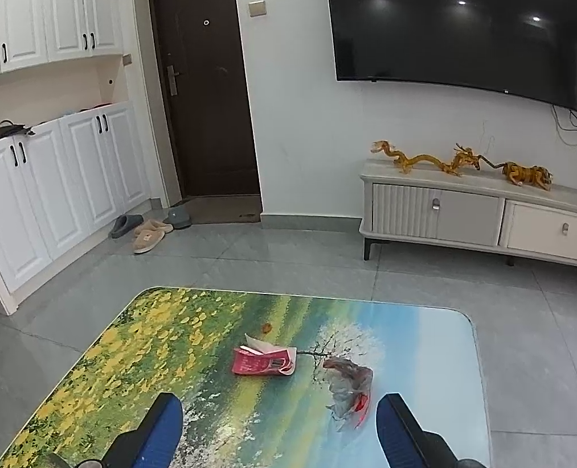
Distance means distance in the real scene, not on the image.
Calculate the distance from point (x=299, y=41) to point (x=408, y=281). 1.25 m
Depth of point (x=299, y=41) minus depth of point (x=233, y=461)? 1.27 m
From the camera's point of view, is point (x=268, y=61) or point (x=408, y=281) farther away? point (x=268, y=61)
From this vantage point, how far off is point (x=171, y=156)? 2.69 m
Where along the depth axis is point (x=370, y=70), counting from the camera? 1.45 m
